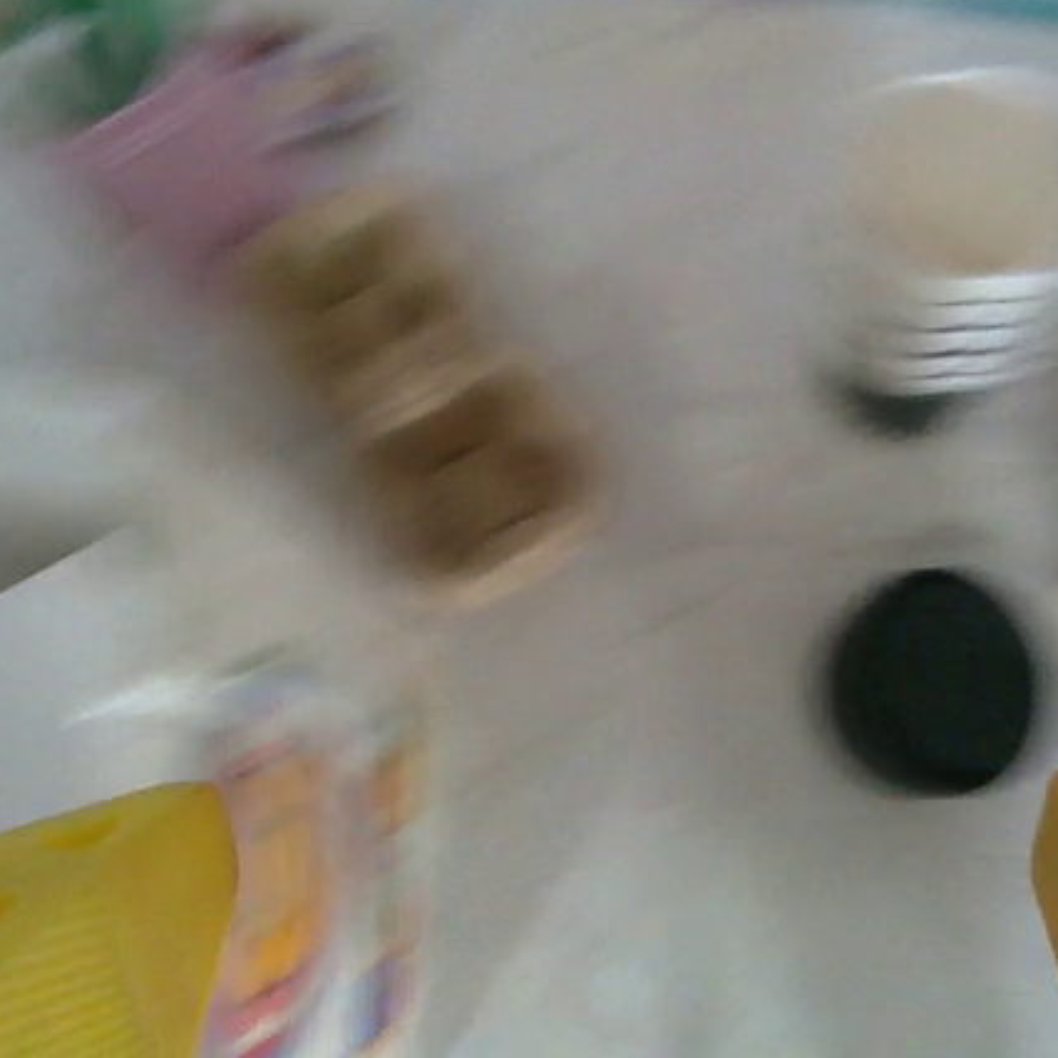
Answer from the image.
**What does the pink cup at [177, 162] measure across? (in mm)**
roughly 73 mm

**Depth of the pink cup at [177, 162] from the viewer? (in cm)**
roughly 43.6 cm

